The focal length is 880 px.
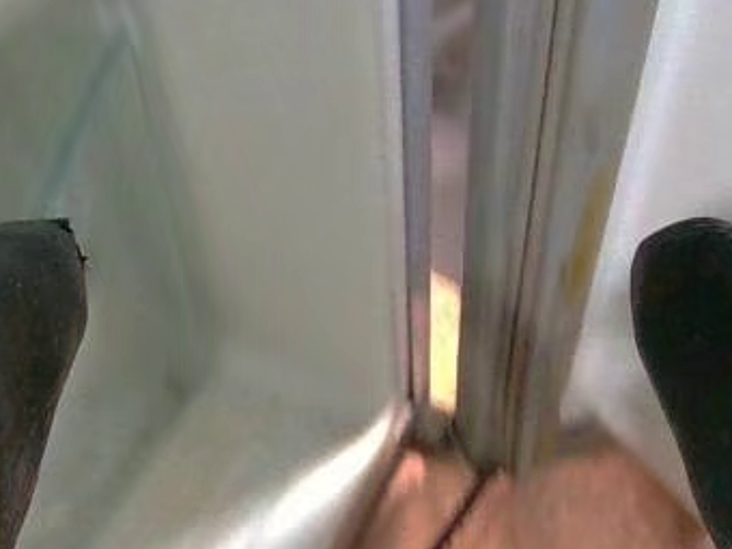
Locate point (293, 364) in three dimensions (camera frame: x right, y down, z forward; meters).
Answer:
(-0.033, 0.041, 0.393)

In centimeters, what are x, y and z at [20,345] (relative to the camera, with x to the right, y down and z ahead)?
(-3.2, 0.7, 7.8)

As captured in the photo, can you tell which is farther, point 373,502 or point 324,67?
point 373,502

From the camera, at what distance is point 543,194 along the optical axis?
0.264 meters

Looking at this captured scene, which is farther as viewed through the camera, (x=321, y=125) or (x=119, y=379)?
(x=119, y=379)

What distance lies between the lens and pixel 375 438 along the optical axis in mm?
387

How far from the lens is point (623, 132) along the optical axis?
0.763 ft

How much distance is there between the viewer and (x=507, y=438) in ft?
1.297

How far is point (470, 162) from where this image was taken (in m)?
0.268

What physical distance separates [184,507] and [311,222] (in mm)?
140

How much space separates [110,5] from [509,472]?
28.7 centimetres

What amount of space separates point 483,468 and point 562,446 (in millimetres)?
41

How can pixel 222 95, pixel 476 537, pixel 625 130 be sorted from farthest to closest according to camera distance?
1. pixel 476 537
2. pixel 222 95
3. pixel 625 130

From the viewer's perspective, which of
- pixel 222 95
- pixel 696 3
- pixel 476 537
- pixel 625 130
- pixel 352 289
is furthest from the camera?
pixel 476 537

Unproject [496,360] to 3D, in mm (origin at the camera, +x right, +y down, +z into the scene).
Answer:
(51, 34, 348)

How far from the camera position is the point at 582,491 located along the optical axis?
16.76 inches

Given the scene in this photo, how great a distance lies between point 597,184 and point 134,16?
14.5cm

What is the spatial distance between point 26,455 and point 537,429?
324mm

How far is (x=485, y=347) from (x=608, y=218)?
9.4cm

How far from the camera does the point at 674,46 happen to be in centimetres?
20.5

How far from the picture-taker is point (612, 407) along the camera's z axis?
1.140 feet

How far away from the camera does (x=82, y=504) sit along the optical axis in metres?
0.347

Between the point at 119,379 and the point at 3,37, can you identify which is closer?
the point at 3,37
